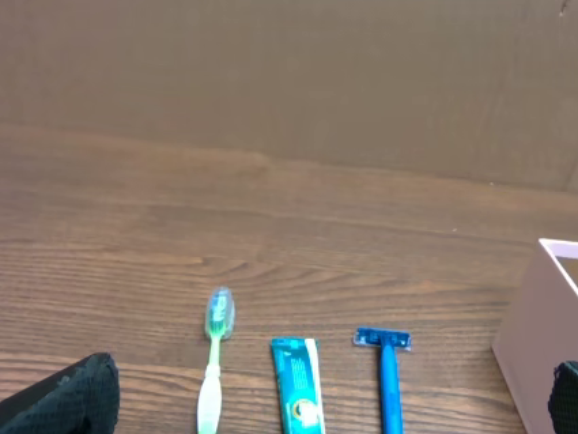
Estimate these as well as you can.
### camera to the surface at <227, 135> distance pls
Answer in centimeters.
60.8cm.

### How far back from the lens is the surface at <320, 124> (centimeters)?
58.8cm.

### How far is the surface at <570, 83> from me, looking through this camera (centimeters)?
52.8cm.

